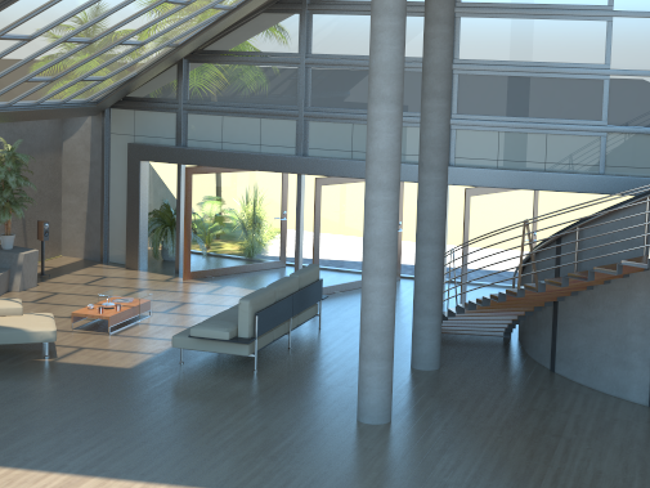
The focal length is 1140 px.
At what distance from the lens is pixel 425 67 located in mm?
14126

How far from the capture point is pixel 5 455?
1134cm

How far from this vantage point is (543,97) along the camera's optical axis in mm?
17649

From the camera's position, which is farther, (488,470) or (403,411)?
(403,411)

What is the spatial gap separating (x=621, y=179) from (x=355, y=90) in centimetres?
453

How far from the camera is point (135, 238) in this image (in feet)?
67.8

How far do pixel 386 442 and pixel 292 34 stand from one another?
9.04m

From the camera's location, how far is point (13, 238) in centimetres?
1902

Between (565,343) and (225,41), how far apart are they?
8454 mm

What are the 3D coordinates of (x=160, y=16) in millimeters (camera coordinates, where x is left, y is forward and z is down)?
(2407, 16625, -3331)

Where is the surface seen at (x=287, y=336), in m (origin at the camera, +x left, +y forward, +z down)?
(0.52, 16.22, 1.29)

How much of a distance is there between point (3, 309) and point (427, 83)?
20.5ft

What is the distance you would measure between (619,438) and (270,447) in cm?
371

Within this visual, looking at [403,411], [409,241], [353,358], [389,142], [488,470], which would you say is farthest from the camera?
[409,241]

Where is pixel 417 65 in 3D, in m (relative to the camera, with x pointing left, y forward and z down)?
(-1.49, 18.14, -2.87)

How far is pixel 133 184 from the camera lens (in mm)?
20549

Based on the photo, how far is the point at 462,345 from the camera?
52.4 ft

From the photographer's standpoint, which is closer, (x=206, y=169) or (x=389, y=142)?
(x=389, y=142)

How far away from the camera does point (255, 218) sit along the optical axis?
20832 mm

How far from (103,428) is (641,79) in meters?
9.83

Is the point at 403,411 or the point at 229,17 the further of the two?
the point at 229,17

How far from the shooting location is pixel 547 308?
14829mm

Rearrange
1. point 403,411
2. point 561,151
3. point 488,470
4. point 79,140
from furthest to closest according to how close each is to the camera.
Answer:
point 79,140 > point 561,151 > point 403,411 > point 488,470
